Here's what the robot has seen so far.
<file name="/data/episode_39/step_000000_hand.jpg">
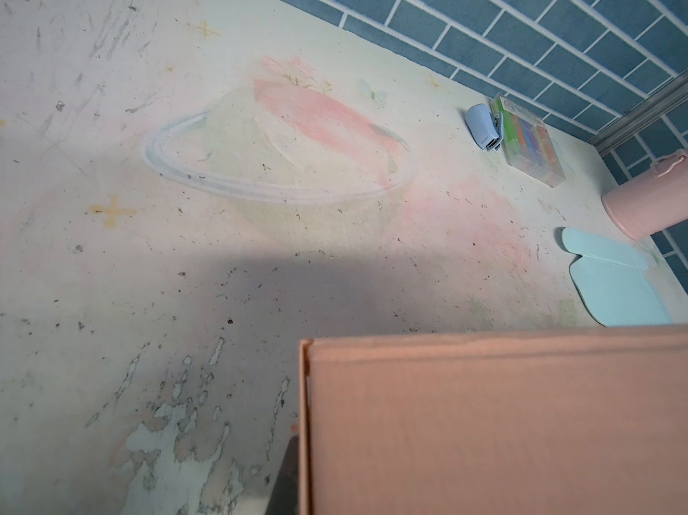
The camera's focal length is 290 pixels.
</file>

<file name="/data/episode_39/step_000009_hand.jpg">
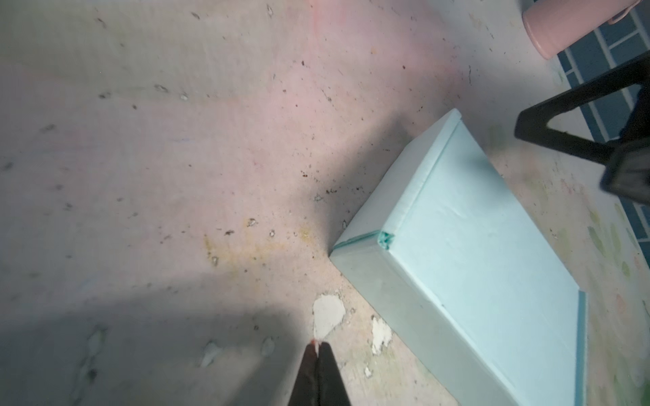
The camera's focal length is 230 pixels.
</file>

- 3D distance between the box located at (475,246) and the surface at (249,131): 128 millimetres
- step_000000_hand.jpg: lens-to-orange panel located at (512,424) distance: 62 millimetres
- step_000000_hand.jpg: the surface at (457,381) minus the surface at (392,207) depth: -235 millimetres
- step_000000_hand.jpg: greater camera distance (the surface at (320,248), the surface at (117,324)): the surface at (320,248)
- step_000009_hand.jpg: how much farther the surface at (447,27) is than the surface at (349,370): 140 millimetres
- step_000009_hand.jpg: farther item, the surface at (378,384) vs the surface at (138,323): the surface at (378,384)
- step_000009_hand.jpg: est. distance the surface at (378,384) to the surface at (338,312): 42 millimetres
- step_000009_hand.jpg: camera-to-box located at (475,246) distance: 115 millimetres
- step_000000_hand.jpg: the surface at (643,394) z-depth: 69 millimetres
